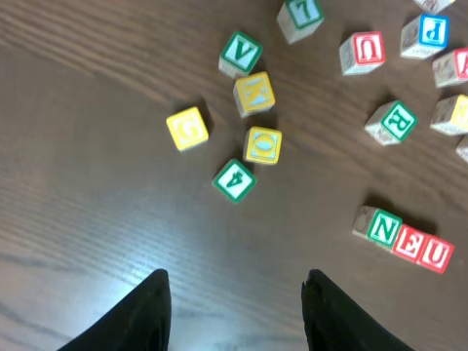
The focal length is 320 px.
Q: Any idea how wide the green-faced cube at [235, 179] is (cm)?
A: 3.1cm.
